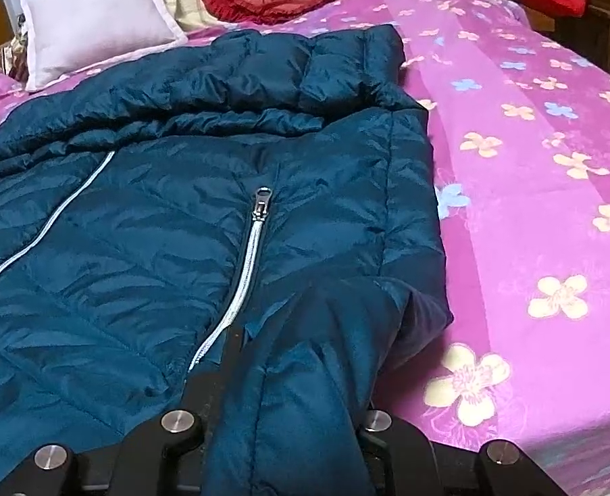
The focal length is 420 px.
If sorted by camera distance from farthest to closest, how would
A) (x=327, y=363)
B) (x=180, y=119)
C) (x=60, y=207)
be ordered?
(x=180, y=119), (x=60, y=207), (x=327, y=363)

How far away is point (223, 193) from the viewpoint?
276mm

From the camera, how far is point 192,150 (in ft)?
1.073

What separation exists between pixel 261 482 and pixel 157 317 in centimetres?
14.6

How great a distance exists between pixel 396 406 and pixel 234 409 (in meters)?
0.109

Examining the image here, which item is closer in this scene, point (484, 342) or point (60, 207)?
point (484, 342)

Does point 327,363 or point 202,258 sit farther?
point 202,258

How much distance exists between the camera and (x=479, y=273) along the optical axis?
0.221 metres

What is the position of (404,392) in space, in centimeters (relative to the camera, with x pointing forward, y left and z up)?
(17.4, -4.5, -6.4)

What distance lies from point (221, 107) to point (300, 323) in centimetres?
28.5

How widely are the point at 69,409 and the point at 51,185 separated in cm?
25.5

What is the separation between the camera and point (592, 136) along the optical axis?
0.323 m

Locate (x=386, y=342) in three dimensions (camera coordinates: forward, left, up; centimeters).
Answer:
(12.4, -2.5, -2.9)

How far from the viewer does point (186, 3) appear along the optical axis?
1051 mm

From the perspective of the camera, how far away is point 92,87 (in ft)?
1.320

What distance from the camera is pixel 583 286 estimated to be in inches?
7.88

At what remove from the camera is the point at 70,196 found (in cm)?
31.2

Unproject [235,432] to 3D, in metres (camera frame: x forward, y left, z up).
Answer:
(0.077, 0.013, -0.037)

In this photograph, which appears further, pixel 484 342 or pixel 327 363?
pixel 484 342

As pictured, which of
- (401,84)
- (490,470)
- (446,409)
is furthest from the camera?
(401,84)

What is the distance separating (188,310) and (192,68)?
11.37 inches

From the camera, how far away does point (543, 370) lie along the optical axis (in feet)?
0.553

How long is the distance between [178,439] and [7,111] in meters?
1.019
